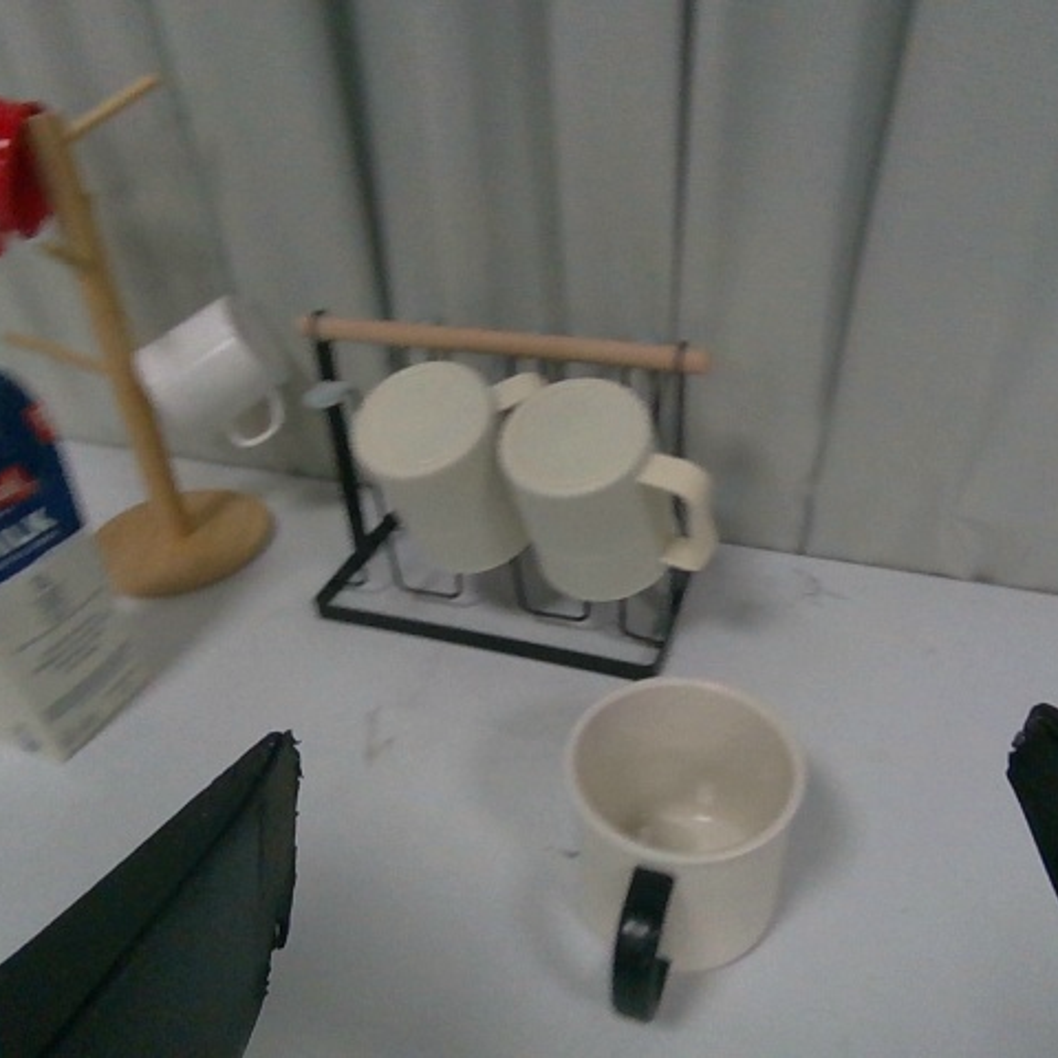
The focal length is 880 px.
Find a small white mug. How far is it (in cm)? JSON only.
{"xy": [688, 776], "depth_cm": 41.8}
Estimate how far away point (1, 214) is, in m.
0.443
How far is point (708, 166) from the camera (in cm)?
43.3
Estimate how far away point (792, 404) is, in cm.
51.5
